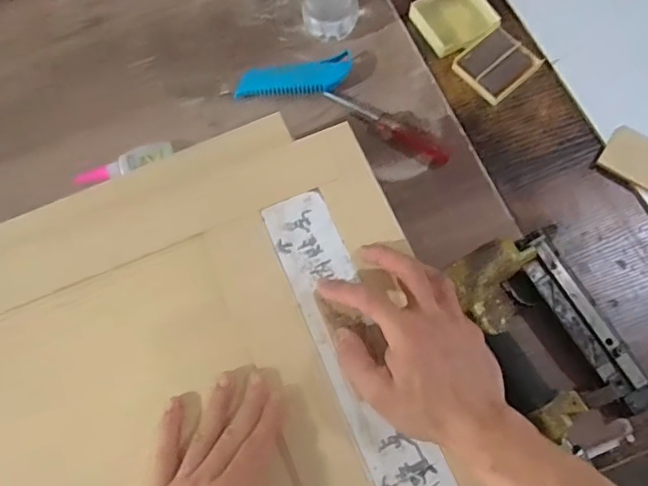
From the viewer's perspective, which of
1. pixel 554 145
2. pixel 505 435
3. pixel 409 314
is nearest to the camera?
pixel 505 435

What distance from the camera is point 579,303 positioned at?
0.484 m

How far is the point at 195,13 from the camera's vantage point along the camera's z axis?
0.598m

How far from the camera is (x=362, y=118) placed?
1.840ft

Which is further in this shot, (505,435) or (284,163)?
(284,163)

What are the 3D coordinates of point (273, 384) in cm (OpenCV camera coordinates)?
(-4.1, 11.3, 41.5)

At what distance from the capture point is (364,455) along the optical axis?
397 mm

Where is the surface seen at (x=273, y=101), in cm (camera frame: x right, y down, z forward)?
(-5.6, -15.4, 56.4)

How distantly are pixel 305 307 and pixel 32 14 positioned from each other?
0.498 metres

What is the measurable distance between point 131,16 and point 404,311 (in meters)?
0.476

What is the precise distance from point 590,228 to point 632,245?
0.049 metres

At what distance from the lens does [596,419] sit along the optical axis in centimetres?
46.1

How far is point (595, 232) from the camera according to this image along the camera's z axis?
1.712ft

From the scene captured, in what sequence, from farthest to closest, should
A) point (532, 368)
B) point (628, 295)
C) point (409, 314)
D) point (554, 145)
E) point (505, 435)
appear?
1. point (554, 145)
2. point (628, 295)
3. point (532, 368)
4. point (409, 314)
5. point (505, 435)

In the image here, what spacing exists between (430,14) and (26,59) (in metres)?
0.466

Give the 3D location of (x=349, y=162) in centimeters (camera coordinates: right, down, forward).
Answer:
(2.3, -7.3, 47.3)

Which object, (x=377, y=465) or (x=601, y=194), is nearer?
(x=377, y=465)

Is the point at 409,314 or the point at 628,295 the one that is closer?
the point at 409,314

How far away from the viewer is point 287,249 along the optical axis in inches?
17.57

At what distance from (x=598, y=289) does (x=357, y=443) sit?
275 mm

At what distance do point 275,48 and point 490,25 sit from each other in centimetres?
24.0

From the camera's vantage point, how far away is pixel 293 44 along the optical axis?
58.4cm

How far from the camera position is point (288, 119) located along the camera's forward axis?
0.556 metres
